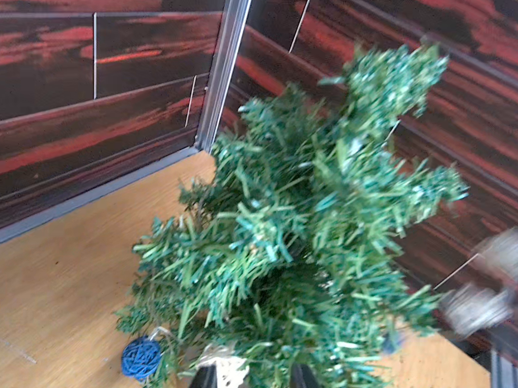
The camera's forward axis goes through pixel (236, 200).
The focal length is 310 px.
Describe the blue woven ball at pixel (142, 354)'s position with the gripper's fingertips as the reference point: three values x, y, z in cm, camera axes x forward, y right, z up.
(14.7, -8.4, -5.9)
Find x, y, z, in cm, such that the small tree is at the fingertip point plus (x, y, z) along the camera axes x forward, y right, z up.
(11.3, 1.4, 0.7)
